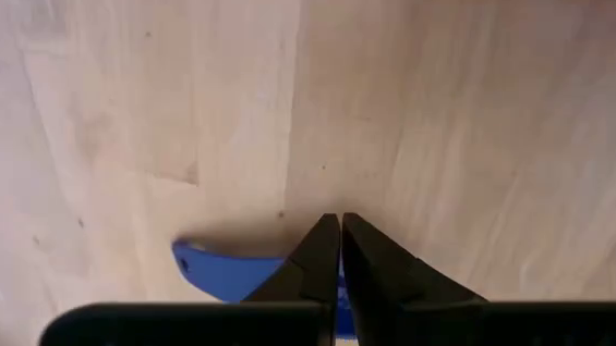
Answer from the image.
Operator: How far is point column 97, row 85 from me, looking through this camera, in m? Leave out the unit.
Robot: 0.172
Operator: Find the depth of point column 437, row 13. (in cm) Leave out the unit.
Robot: 12.0
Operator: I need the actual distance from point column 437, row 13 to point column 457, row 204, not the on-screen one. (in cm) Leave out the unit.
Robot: 7.7
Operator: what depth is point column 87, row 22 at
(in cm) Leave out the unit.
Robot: 15.8
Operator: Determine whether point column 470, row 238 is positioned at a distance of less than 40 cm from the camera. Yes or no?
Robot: yes
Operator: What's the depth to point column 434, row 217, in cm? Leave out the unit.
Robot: 15.6
